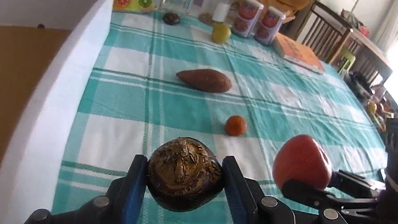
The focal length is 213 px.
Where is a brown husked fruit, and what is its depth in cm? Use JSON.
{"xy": [185, 179], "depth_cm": 9.8}
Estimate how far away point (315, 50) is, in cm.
199.3
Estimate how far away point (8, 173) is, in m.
0.096
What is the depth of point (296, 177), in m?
0.174
